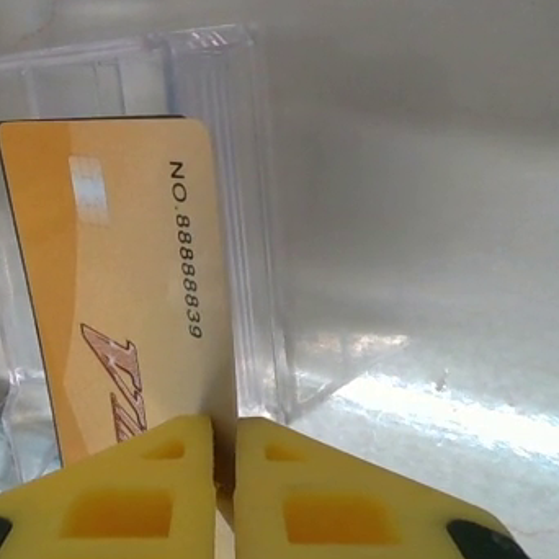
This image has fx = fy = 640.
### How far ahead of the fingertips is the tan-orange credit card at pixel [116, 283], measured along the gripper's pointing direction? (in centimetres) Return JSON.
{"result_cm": 1.8}

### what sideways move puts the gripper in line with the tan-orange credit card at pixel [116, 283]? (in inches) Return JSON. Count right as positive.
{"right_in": -0.7}

